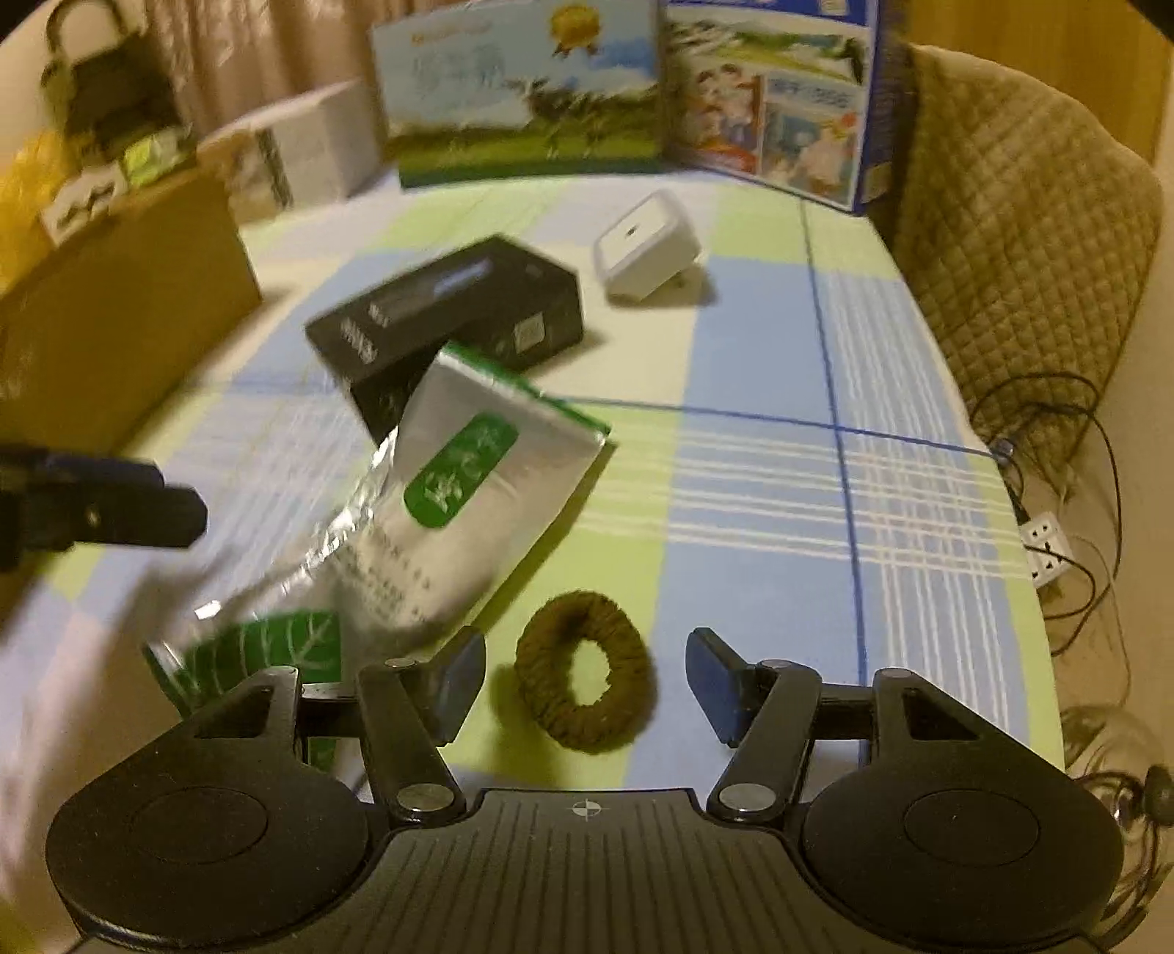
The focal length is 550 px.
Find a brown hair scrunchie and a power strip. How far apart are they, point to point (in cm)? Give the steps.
Brown hair scrunchie: at (572, 617), depth: about 18.1 cm
Power strip: at (1041, 534), depth: about 46.3 cm
Difference across the image: about 52.3 cm
Depth difference = 46.3 - 18.1 = 28.2 cm
Total distance = sqrt(difference across the image^2 + depth difference^2) = sqrt(52.3^2 + 28.2^2) = 59.4 cm
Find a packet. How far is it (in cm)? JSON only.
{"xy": [483, 461], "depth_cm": 20.1}
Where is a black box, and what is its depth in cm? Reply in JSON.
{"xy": [499, 299], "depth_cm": 24.8}
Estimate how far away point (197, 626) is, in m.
0.144
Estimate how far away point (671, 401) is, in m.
0.260
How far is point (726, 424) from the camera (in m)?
0.247
